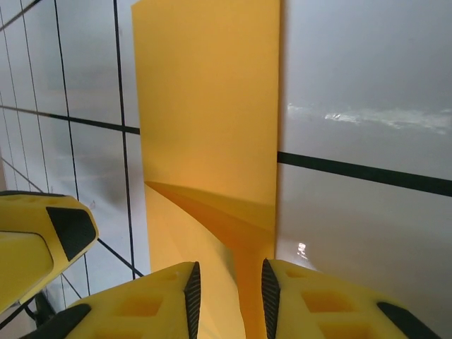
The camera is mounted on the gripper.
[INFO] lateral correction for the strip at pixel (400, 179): Right.
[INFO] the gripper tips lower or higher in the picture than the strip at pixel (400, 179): Lower.
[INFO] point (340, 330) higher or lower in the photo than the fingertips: Lower.
